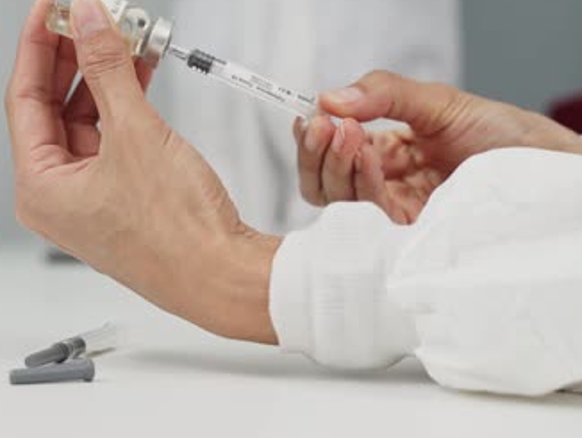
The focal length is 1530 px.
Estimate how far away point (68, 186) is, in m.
0.560
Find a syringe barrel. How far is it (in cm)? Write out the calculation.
Location: (254, 84)
Endpoints: (190, 56), (318, 111)
Size in the image = √((318 − 190)² + (111 − 56)²) = 139 px
Actual size ≈ 5.7 cm
Depth = focal length × actual size ÷ size in the image = 1530 × 5.7 ÷ 139 = 62.7 cm
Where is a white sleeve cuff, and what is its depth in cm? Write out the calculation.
Location: (341, 290)
Endpoints: (332, 206), (349, 367)
Size in the image = √((349 − 332)² + (367 − 206)²) = 162 px
Actual size ≈ 5.5 cm
Depth = focal length × actual size ÷ size in the image = 1530 × 5.5 ÷ 162 = 51.9 cm
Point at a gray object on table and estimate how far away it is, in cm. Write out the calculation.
Location: (56, 372)
Endpoints: (9, 378), (95, 369)
Size in the image = √((95 − 9)² + (378 − 369)²) = 86 px
Actual size ≈ 3.0 cm
Depth = focal length × actual size ÷ size in the image = 1530 × 3.0 ÷ 86 = 53.4 cm
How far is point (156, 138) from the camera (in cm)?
55.3
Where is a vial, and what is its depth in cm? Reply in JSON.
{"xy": [124, 16], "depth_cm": 58.9}
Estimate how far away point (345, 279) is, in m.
0.512
